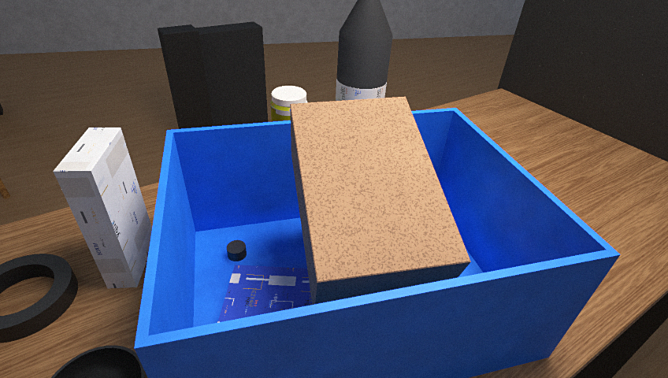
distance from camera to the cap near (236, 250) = 54 centimetres
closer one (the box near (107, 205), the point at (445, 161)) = the box near (107, 205)
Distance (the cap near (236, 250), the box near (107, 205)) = 17 centimetres
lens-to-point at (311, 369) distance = 33 centimetres
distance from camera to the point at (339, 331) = 31 centimetres
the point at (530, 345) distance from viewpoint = 42 centimetres
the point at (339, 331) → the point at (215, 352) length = 9 centimetres
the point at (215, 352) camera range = 28 centimetres
